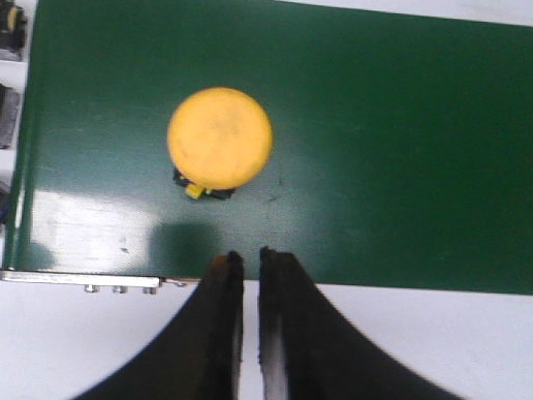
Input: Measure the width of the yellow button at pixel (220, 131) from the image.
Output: Approximately 3.9 centimeters.
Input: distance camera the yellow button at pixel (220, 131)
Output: Approximately 18.5 centimeters.
